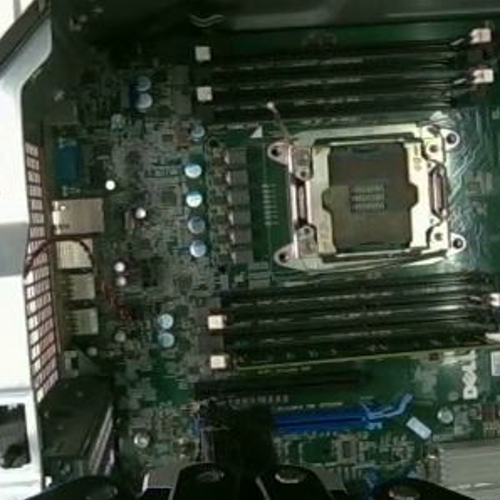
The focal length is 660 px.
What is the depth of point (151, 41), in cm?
34.2
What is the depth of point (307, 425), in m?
0.35
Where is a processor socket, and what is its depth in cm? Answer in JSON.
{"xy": [369, 187], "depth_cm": 34.7}
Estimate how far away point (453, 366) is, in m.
0.35
